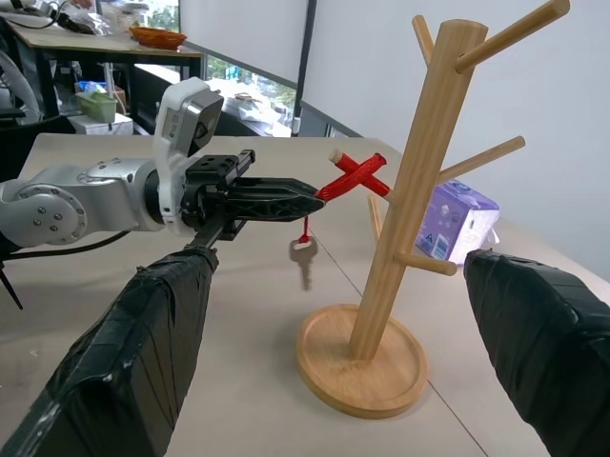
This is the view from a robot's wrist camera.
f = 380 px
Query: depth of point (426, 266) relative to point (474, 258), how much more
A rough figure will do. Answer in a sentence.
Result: The range offset of point (426, 266) beyond point (474, 258) is 14cm.
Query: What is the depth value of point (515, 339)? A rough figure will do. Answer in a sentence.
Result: In camera coordinates, point (515, 339) has a depth of 8cm.
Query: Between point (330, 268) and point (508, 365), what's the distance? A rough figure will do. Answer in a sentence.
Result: The distance from point (330, 268) to point (508, 365) is 40cm.
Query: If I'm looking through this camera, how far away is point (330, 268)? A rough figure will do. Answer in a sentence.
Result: Point (330, 268) is at a depth of 48cm.
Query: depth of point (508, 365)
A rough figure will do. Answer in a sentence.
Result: The photo places point (508, 365) at a depth of 8cm.
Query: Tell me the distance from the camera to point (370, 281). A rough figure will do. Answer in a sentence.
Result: Measured from the camera, point (370, 281) is 31cm away.
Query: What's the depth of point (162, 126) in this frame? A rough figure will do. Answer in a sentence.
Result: Point (162, 126) is at a depth of 26cm.
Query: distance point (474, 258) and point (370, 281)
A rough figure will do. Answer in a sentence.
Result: In the real scene, point (474, 258) and point (370, 281) are separated by 22cm, point to point.
